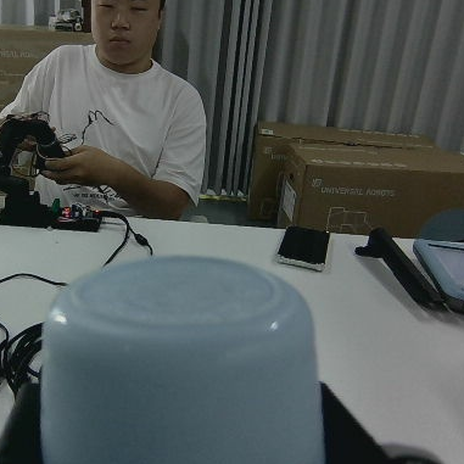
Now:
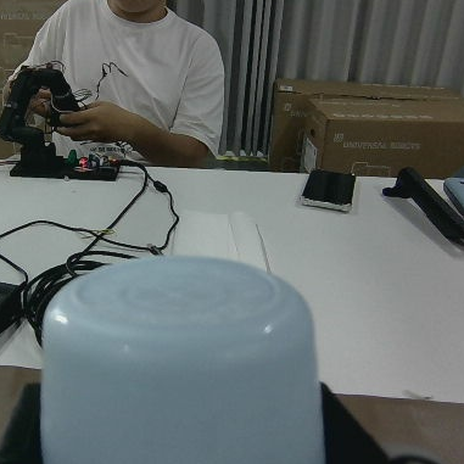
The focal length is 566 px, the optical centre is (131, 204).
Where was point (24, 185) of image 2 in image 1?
[8, 234]
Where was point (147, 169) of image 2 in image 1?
[129, 221]
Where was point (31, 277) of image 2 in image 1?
[11, 334]
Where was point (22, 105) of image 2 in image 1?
[8, 154]
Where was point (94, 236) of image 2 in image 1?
hidden
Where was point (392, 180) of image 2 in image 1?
[364, 239]
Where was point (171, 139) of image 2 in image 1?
[153, 185]
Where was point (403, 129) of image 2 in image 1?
[379, 176]
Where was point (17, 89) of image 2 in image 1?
[3, 138]
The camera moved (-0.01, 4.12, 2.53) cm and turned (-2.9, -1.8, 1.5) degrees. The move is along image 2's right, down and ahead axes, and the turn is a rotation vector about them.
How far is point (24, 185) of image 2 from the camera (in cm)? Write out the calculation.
Match in image 1: (8, 234)
Lens distortion: small
With the camera's turn undone = (8, 234) rotated by (2.9, 1.8, -1.5) degrees = (27, 208)
Shift in y = 208 - 185 = 23 px
Pixels from centre = 208 - 204 = 4 px
Depth = (focal length * move down - pixels from centre * move ahead) / shift = (566 * 4.12 - 4 * 2.53) / 23 = (2331.92 - 10.12) / 23 = 2321.8 / 23 = 100.9 cm
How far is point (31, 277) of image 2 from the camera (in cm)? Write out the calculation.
Match in image 1: (11, 334)
Lens distortion: small
With the camera's turn undone = (11, 334) rotated by (2.9, 1.8, -1.5) degrees = (34, 306)
Shift in y = 306 - 277 = 29 px
Pixels from centre = 306 - 204 = 102 px
Depth = (focal length * move down - pixels from centre * move ahead) / shift = (566 * 4.12 - 102 * 2.53) / 29 = (2331.92 - 258.06) / 29 = 2073.86 / 29 = 71.5 cm
